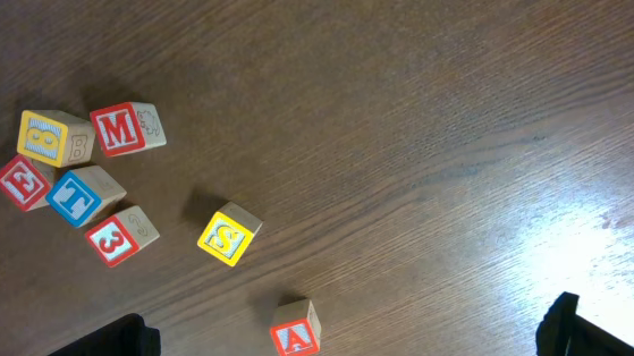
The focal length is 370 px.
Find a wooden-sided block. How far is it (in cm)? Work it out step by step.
Location: (126, 123)
Opposite edges: (121, 103), (134, 151)
Size in pixels = sqrt((134 - 121)^2 + (151 - 103)^2) = 50 px
True size ≈ 3.2 cm
Depth = focal length * true size / size in pixels = 370 * 3.2 / 50 = 23.7 cm
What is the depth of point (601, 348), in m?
0.072
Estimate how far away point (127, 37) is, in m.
0.257
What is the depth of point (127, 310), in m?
0.306
